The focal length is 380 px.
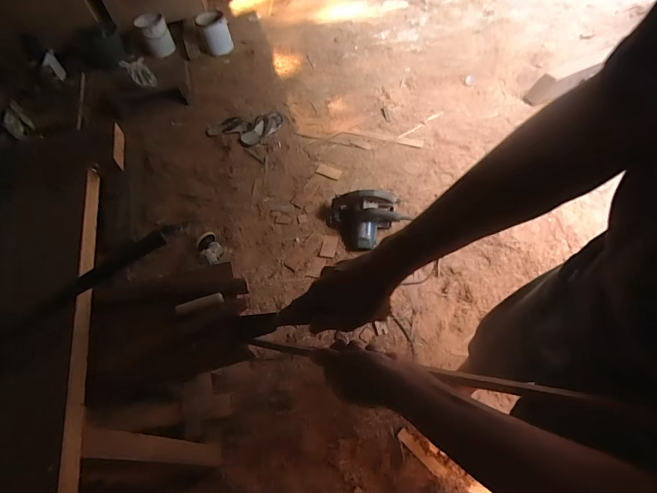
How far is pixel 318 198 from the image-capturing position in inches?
60.17

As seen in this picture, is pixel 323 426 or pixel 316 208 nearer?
pixel 323 426

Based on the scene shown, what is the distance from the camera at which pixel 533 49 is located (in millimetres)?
1760

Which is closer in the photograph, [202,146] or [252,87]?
[202,146]

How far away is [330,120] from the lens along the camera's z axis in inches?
69.26

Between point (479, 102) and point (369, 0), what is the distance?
37.49 inches

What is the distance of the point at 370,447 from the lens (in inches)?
40.20

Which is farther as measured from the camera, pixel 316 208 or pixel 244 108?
pixel 244 108

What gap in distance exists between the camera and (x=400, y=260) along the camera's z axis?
391 millimetres

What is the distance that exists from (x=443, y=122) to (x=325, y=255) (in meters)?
0.844

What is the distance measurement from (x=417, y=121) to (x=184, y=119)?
1079 millimetres

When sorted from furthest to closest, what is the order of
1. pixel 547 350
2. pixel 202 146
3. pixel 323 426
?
pixel 202 146
pixel 323 426
pixel 547 350

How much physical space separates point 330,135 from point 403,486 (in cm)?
134.4

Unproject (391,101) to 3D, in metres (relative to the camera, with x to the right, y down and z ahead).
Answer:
(0.297, -0.679, 1.786)

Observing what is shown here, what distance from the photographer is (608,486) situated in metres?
0.272

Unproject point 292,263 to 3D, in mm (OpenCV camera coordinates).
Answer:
(-130, 62, 1366)

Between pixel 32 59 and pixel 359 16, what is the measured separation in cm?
161.2

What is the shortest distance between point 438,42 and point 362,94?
0.514m

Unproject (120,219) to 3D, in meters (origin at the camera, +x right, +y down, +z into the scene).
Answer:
(-0.781, -0.101, 1.427)

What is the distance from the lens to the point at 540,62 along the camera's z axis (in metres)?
1.701

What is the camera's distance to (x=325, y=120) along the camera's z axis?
1.765 metres

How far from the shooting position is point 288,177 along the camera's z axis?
5.239 ft

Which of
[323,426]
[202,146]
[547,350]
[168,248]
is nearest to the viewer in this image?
[547,350]
